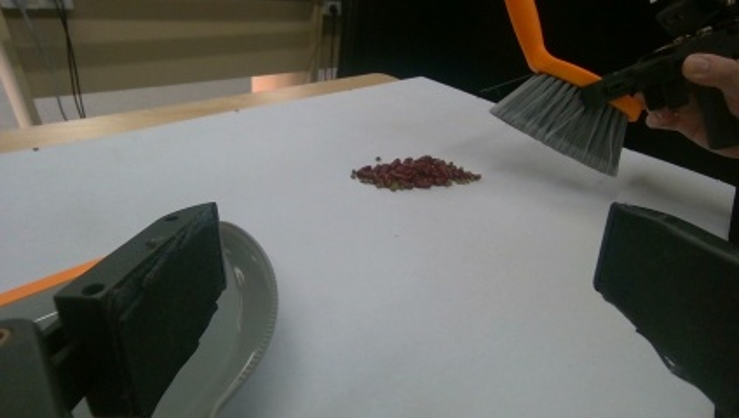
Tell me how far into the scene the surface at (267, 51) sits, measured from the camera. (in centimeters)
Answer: 169.5
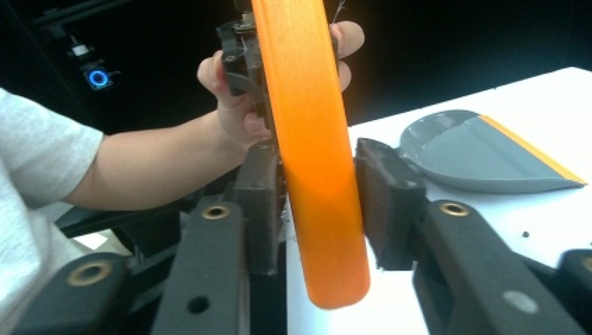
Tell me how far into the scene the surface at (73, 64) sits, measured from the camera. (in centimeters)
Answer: 103.1
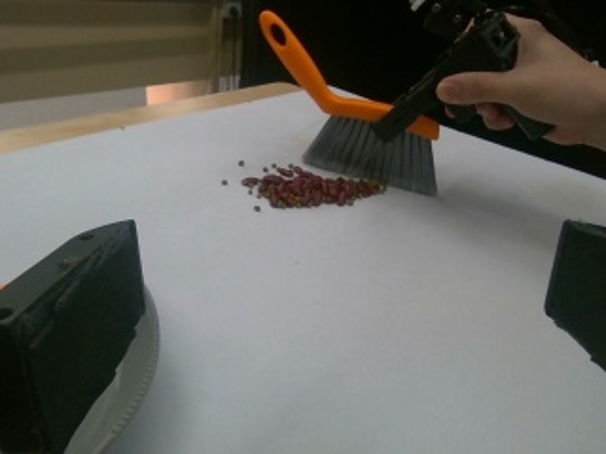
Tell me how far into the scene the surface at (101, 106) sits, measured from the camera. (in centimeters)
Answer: 157.8
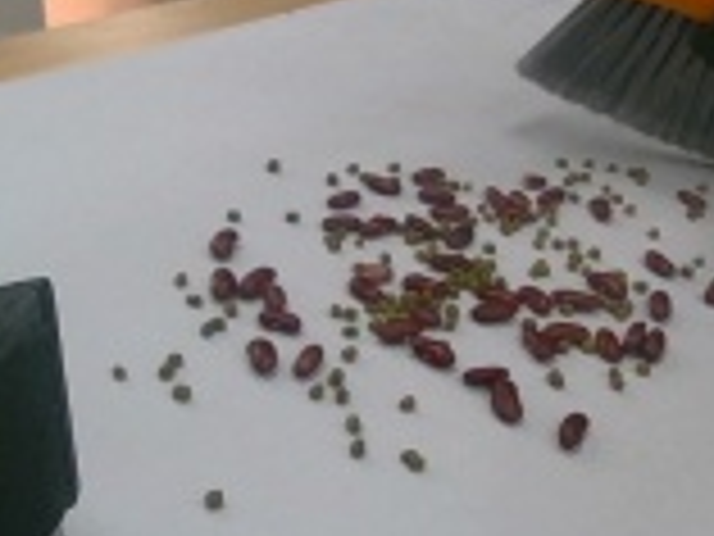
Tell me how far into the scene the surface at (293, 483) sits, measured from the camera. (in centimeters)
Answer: 26.8
